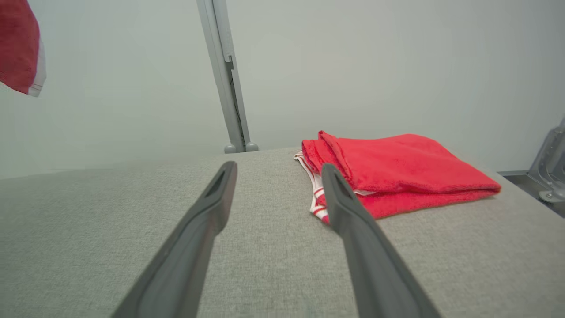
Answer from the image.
1. How far do you reckon pixel <117, 116> is from pixel <261, 263>, in centimetres?
68.9 centimeters
2. Pixel <261, 263> and pixel <333, 147>: which one is nearer to the camera?
pixel <261, 263>
3. Depth-wise, how much farther is pixel <117, 116> than pixel <315, 302>, in centimetres?
47.9 centimeters
4. What's the distance to pixel <153, 240> from the camera position, in centimetres?
22.3 centimeters
5. How far away from the viewer does pixel <444, 234> sit, in centimetres?
20.1 centimeters
6. Give me the range from the camera to pixel <133, 109>. Use centimetres.
62.9 centimeters
